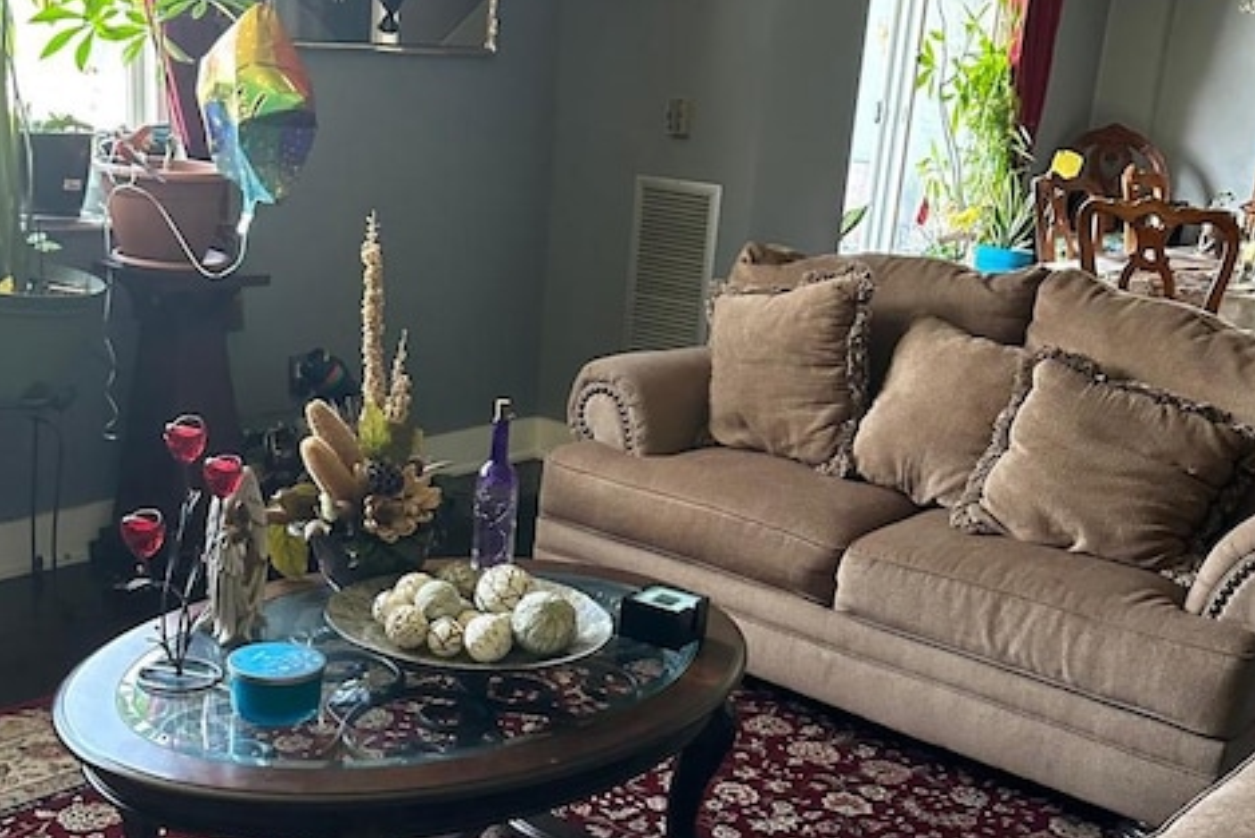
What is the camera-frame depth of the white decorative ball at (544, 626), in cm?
236.3
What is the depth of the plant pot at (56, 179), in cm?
395.9
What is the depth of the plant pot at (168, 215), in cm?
385.9
